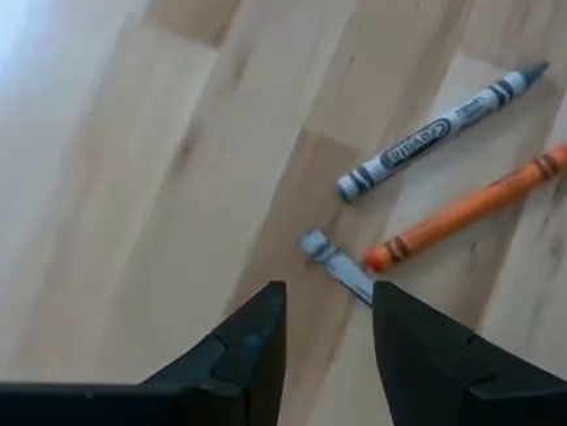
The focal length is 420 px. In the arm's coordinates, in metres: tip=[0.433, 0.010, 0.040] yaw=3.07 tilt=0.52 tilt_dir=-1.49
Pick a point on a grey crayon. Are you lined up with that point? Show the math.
Grey crayon: at (335, 263)
Spot straight below the gripper: (335, 303)
Error right in the picture ≈ 0.000 m
Error up in the picture ≈ 0.015 m
Picture right, in the arm's axes = (cos(yaw), sin(yaw)) = (cos(3.07), sin(3.07)) = (-0.997, 0.072)
Picture up, in the arm's axes = (-sin(yaw), cos(yaw)) = (-0.072, -0.997)
Move = error right × picture right + error up × picture up = 0.000 × (-0.997, 0.072) + 0.015 × (-0.072, -0.997) = (-0.001, -0.015) m
Target = tip + move = (0.433, 0.010) + (-0.001, -0.015) = (0.432, -0.005) m
Distance to move = √((-0.001)² + (-0.015)²) = 0.015 m
Lined up (within 0.02 m)? 0.015 < 0.02, so yes
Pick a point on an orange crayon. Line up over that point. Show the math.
Orange crayon: at (478, 204)
Spot straight below the gripper: (335, 303)
Error right in the picture ≈ 0.052 m
Error up in the picture ≈ 0.035 m
Picture right, in the arm's axes = (cos(yaw), sin(yaw)) = (cos(3.07), sin(3.07)) = (-0.997, 0.072)
Picture up, in the arm's axes = (-sin(yaw), cos(yaw)) = (-0.072, -0.997)
Move = error right × picture right + error up × picture up = 0.052 × (-0.997, 0.072) + 0.035 × (-0.072, -0.997) = (-0.054, -0.031) m
Target = tip + move = (0.433, 0.010) + (-0.054, -0.031) = (0.379, -0.021) m
Distance to move = √((-0.054)² + (-0.031)²) = 0.062 m
Lined up before moving (within 0.02 m)? 0.062 ≥ 0.02, so no
